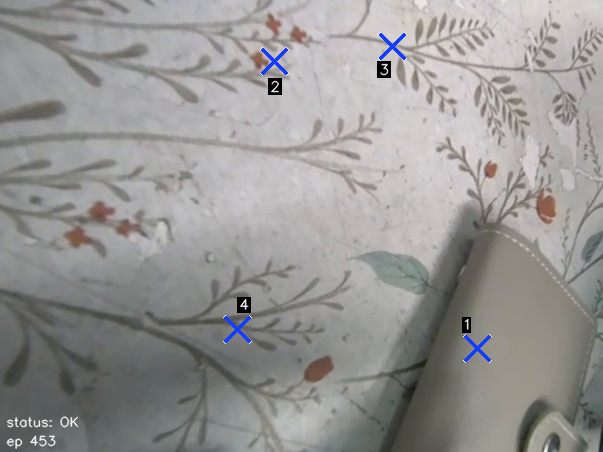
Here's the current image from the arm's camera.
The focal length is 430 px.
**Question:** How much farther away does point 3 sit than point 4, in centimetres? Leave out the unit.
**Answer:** 2.2

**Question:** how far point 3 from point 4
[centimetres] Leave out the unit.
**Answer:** 8.8

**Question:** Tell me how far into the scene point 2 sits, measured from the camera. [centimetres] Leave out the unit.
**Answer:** 11.7

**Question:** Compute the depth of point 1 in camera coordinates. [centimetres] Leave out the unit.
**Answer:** 11.1

